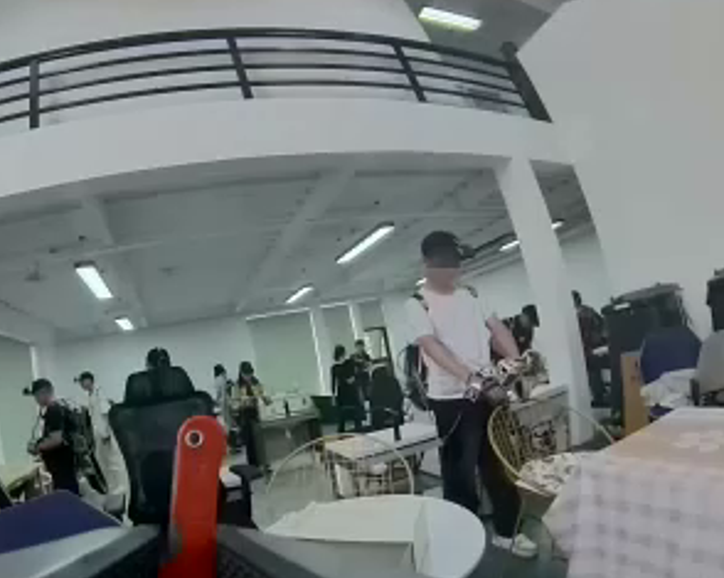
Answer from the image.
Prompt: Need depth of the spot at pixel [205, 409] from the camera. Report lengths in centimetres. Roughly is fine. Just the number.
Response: 165

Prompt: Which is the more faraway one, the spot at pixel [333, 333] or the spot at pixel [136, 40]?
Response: spot at pixel [333, 333]

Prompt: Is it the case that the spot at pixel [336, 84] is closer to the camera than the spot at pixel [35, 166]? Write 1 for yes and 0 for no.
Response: 0

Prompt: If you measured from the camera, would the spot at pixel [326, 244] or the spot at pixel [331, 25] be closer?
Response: spot at pixel [331, 25]

